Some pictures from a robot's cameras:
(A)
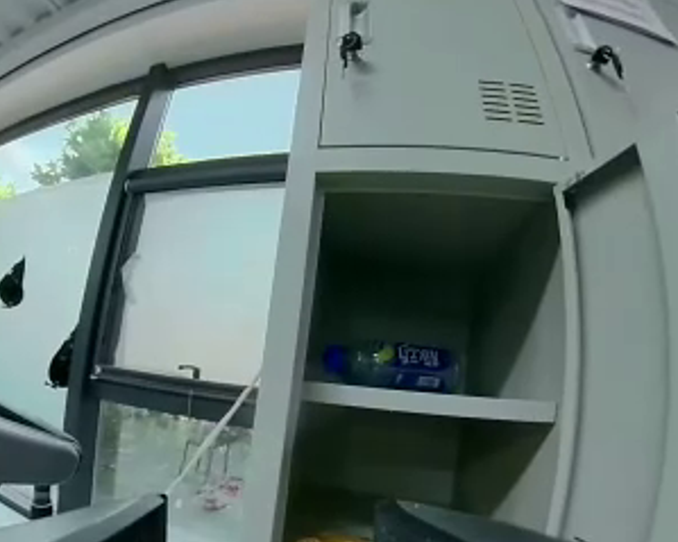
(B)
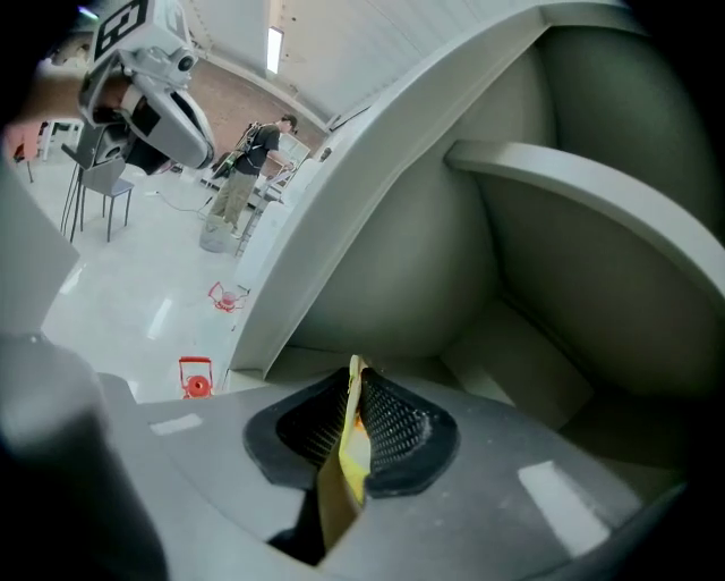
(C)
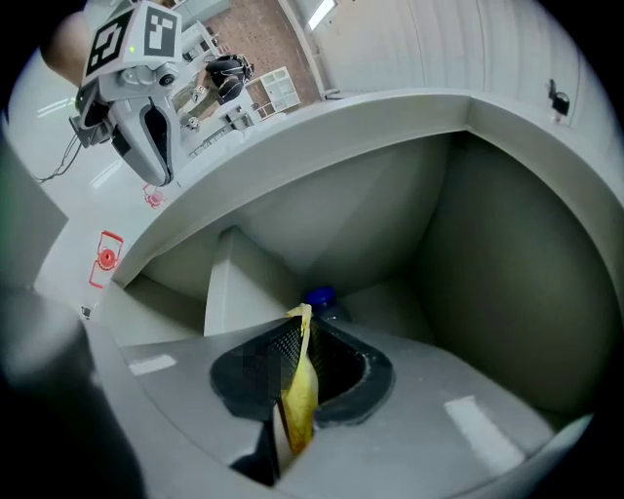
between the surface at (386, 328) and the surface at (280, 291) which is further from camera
surface at (386, 328)
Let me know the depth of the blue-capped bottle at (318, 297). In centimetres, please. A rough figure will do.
20
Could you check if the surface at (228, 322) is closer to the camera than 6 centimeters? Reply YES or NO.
NO
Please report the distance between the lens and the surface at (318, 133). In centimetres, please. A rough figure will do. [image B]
306
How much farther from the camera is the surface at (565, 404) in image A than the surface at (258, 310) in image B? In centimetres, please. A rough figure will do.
18
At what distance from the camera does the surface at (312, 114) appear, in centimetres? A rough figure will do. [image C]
5
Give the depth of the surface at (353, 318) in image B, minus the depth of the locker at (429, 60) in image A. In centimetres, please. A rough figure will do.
-23
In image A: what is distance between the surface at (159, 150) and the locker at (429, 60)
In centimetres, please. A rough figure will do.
135
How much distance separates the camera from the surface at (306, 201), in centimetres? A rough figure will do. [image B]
7
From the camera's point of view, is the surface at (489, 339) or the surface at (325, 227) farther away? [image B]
surface at (489, 339)
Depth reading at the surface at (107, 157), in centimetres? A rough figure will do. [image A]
140
